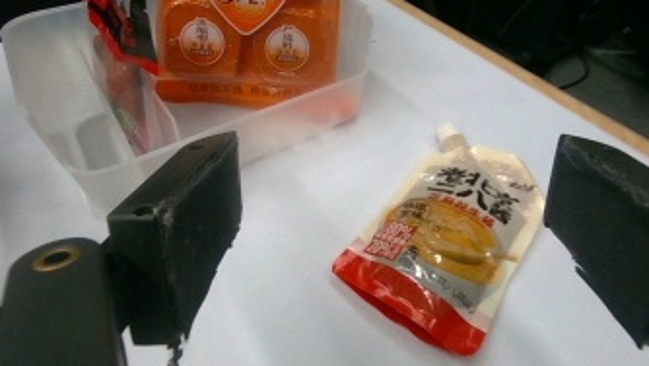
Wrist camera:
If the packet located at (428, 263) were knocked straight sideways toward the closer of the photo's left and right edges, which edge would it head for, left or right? Right
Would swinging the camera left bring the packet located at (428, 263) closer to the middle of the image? No
